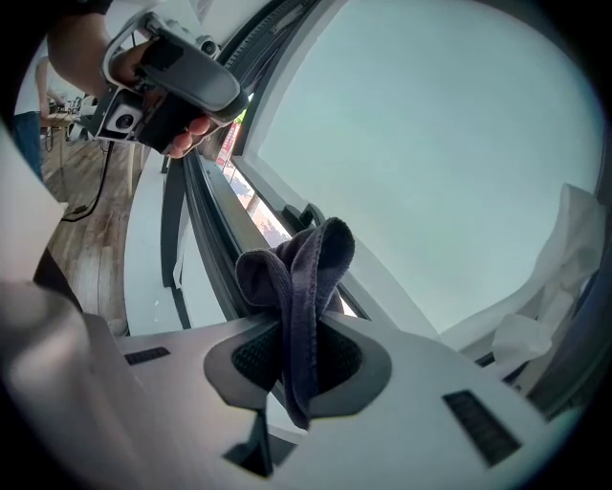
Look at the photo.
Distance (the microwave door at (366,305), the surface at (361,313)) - no microwave door in this image
